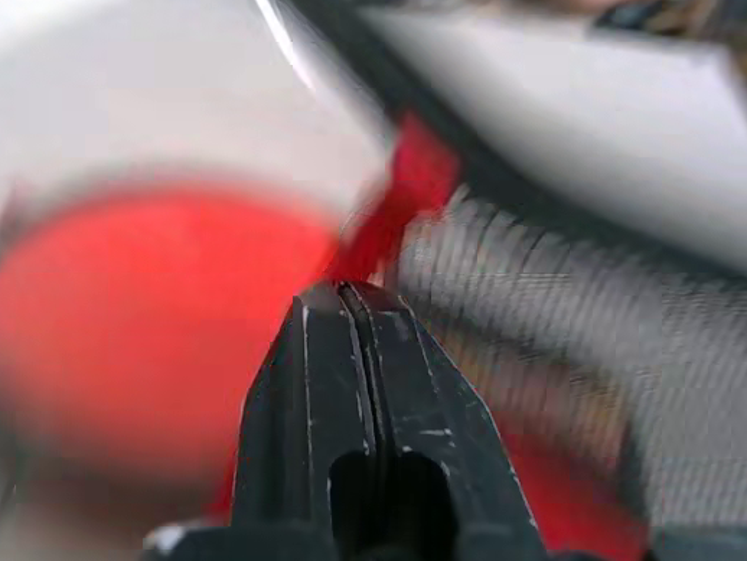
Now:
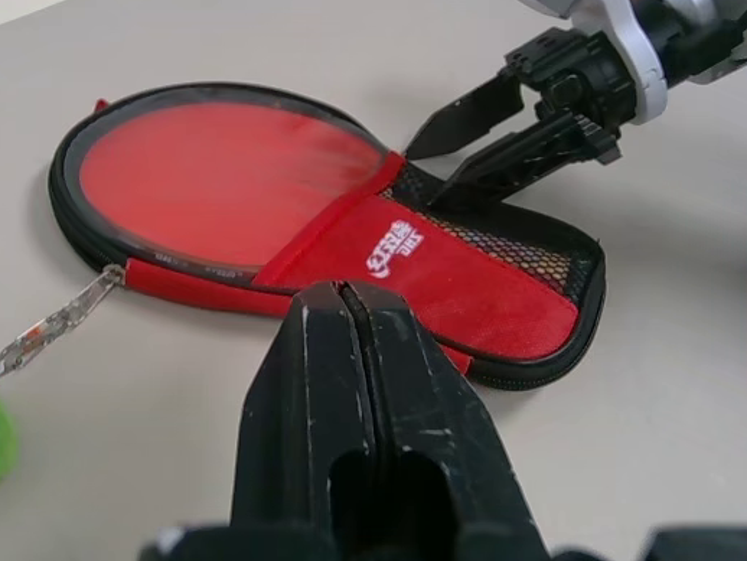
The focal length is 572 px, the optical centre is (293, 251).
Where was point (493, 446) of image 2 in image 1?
on the gripper
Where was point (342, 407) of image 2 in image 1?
on the gripper
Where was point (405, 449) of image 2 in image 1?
on the gripper
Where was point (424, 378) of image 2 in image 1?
on the gripper
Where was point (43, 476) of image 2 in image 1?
out of view
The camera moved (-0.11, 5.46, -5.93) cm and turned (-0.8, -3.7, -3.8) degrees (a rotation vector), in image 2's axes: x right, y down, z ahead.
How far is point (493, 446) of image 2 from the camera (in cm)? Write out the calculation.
Same point in image 1: it moves with the camera, so can't triangulate
Depth ~ 6.2 cm
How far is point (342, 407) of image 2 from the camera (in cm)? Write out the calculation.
Same point in image 1: it moves with the camera, so can't triangulate
Depth ~ 6.3 cm
